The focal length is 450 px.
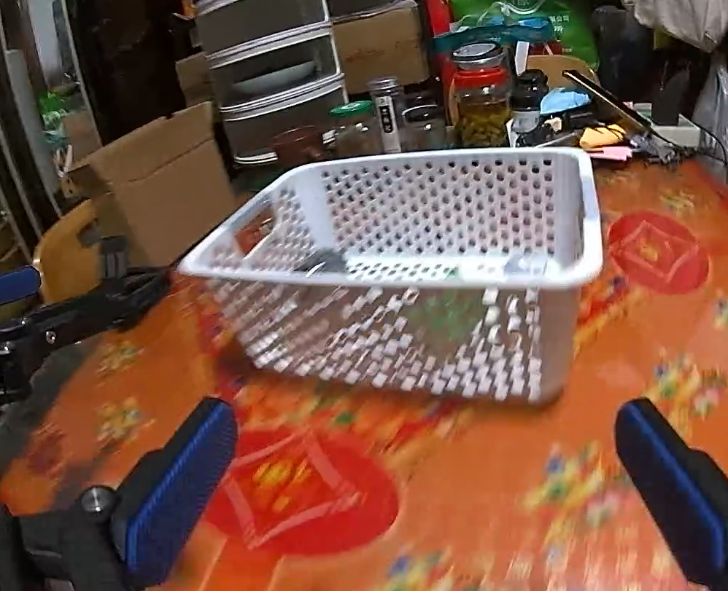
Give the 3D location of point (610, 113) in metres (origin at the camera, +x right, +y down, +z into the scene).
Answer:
(0.405, -0.305, 0.620)

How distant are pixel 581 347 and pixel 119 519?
34.5 centimetres

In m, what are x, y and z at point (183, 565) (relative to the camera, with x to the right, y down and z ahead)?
(-0.135, 0.193, 0.261)

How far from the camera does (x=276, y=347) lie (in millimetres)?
357

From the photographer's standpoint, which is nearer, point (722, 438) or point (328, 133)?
point (722, 438)

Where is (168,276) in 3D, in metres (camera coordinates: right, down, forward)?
(-0.280, -0.023, 0.595)

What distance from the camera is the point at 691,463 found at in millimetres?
71

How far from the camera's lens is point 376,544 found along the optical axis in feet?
0.83

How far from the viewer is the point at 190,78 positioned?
1147mm

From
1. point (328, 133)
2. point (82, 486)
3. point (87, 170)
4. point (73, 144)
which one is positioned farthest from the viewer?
point (73, 144)

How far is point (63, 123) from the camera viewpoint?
148.1 centimetres

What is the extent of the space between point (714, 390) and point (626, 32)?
3.600ft

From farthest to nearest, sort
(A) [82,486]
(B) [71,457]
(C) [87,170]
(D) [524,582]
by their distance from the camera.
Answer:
(C) [87,170], (B) [71,457], (A) [82,486], (D) [524,582]

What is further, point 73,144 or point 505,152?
point 73,144

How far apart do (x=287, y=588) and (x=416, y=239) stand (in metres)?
0.35

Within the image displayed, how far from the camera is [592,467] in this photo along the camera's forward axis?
24.9cm

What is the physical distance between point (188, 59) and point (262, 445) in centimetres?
121.7

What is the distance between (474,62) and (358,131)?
9.16 inches

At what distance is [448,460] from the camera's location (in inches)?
11.37

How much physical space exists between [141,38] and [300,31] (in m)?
0.77

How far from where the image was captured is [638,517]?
8.26 inches

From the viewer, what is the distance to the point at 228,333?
47.4 centimetres
